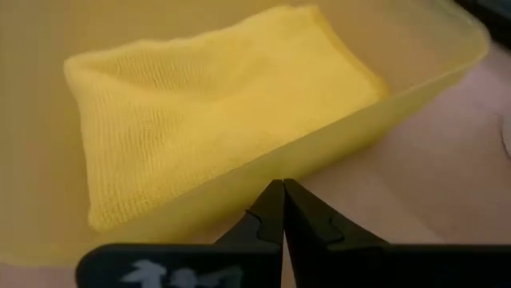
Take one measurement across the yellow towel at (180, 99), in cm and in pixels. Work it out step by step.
Physical size ≈ 19.7 cm
Edge pixels: (84, 146), (330, 29)
Size in the image = sqrt((330 - 84)^2 + (146 - 29)^2) = 272 px
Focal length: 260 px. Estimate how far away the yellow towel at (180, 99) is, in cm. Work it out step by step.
Distance = focal length * physical size / size in the image = 260 * 19.7 / 272 = 18.8 cm
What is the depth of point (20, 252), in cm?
12.9
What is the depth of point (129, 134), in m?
0.154
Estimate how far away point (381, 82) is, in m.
0.185
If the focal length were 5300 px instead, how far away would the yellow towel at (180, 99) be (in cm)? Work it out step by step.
Distance = focal length * physical size / size in the image = 5300 * 19.7 / 272 = 383.9 cm
